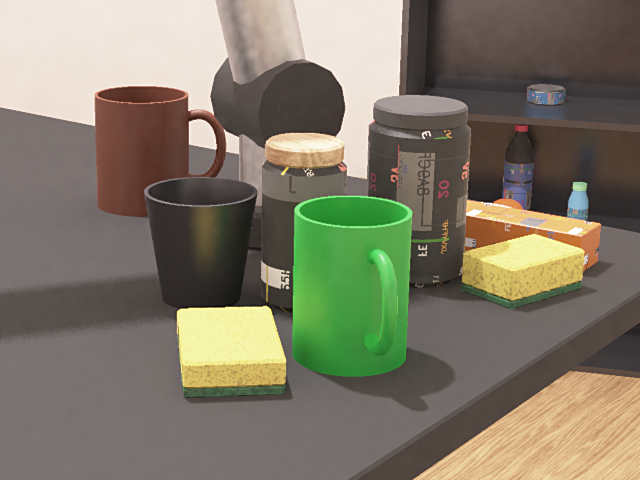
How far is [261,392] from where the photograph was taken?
2.875ft

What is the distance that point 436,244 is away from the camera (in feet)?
3.536

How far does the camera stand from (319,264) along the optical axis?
895mm

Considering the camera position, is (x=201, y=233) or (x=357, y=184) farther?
(x=357, y=184)

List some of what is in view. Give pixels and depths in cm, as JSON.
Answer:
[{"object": "mug", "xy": [351, 285], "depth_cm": 89.2}, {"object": "cup", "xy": [201, 239], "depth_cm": 100.2}]

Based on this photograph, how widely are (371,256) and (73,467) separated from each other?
24.0 cm

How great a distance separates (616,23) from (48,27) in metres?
2.366

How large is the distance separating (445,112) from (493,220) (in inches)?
5.84

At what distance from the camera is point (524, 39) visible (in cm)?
306.7

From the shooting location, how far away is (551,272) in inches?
42.05

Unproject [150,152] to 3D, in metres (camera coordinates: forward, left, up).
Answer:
(1.257, 0.161, 0.083)

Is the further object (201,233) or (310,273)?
(201,233)

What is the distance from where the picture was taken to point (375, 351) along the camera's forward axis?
887 millimetres

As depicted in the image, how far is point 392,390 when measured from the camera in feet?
2.921

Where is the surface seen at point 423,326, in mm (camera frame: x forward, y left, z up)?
(1007, -79, -66)

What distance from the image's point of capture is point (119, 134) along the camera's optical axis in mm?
1253

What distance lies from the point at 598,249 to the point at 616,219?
198.7cm

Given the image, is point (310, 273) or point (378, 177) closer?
point (310, 273)
